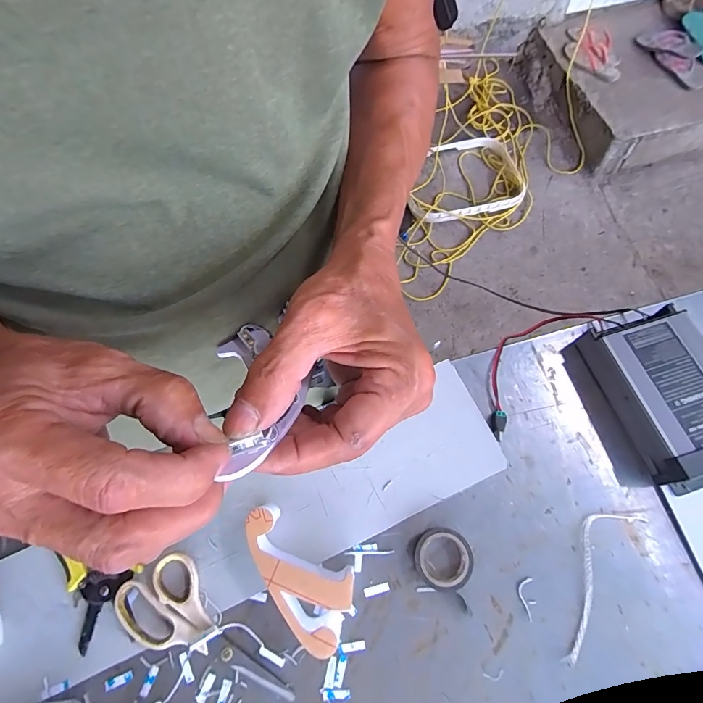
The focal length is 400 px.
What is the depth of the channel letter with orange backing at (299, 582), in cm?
39.3
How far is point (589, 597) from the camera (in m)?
0.40
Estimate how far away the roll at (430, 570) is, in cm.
40.5
